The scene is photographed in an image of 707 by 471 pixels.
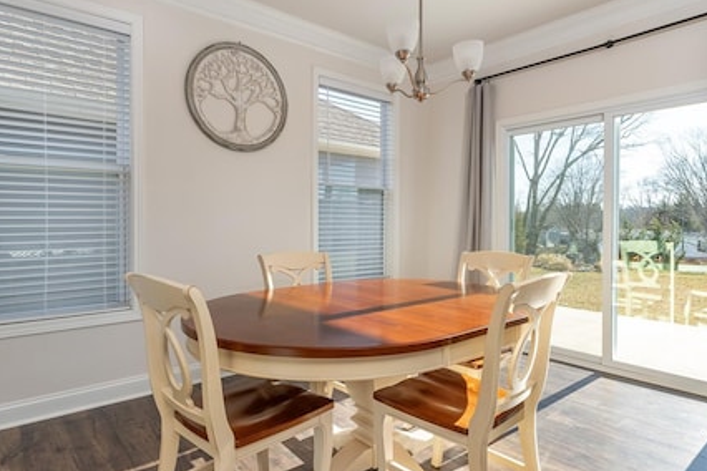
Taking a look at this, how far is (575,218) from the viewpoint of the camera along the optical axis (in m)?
3.59

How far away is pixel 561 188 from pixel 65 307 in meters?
3.68

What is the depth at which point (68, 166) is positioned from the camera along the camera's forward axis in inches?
103

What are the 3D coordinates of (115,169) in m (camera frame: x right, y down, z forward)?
(-1.49, -0.41, 2.78)

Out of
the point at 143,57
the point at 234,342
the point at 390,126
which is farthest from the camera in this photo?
the point at 390,126

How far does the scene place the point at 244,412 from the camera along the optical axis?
5.16 feet

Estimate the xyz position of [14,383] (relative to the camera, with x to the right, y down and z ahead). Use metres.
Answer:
(-1.86, 0.81, 2.46)

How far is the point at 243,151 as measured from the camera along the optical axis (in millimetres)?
3281

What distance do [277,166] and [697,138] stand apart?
9.67 feet

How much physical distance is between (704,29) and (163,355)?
3.63 meters

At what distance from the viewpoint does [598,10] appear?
10.6ft

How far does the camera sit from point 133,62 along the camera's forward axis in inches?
110

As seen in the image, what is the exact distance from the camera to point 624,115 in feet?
10.7

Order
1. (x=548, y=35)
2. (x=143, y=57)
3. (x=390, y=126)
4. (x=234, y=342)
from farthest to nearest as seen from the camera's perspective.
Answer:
1. (x=390, y=126)
2. (x=548, y=35)
3. (x=143, y=57)
4. (x=234, y=342)

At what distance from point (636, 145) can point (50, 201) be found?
3908 mm

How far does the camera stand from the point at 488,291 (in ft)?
7.65

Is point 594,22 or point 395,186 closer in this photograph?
point 594,22

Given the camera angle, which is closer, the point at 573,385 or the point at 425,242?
the point at 573,385

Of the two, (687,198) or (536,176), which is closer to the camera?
(687,198)

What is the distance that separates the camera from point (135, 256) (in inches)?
111

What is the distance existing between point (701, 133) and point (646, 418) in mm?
1880

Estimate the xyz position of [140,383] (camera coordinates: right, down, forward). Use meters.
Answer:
(-1.37, 0.95, 2.87)

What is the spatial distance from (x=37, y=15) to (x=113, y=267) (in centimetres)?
151
